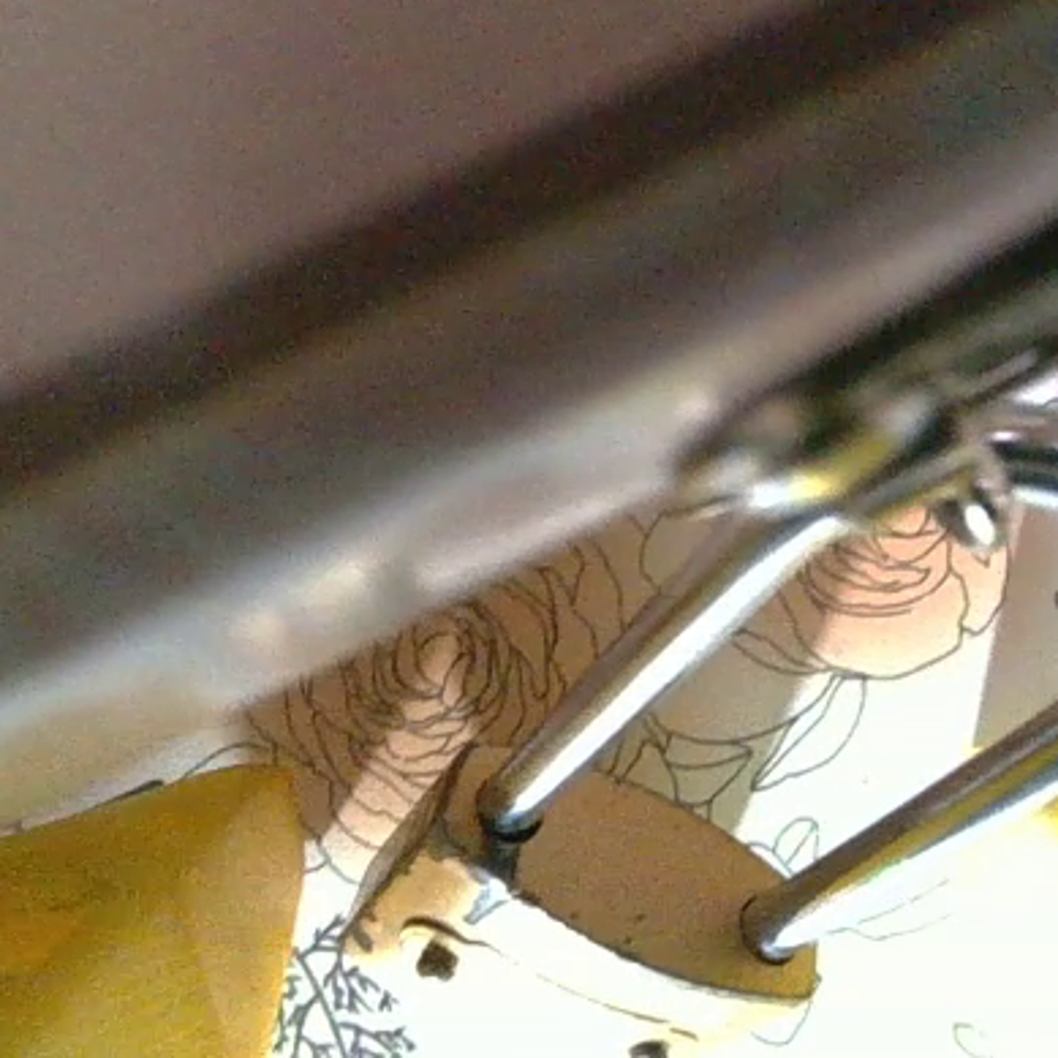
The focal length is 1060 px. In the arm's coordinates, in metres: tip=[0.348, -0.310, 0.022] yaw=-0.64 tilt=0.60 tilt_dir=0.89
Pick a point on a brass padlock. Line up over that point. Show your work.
Brass padlock: pixel (599, 909)
Going straight down, the gripper lands at: (628, 810)
Offset right in the picture ≈ -0.002 m
Offset up in the picture ≈ -0.007 m
Picture right, in the arm's axes = (cos(yaw), sin(yaw)) = (cos(-0.64), sin(-0.64)) = (0.802, -0.597)
Picture up, in the arm's axes = (-sin(yaw), cos(yaw)) = (0.597, 0.802)
Move = offset right · picture right + offset up · picture up = -0.002 · (0.802, -0.597) + (-0.007) · (0.597, 0.802) = (-0.006, -0.004) m
Target = tip + move = (0.348, -0.310) + (-0.006, -0.004) = (0.342, -0.314) m
Distance to move = √((-0.006)² + (-0.004)²) = 0.007 m
Lined up to begin with (within 0.02 m)? 0.007 < 0.02, so yes
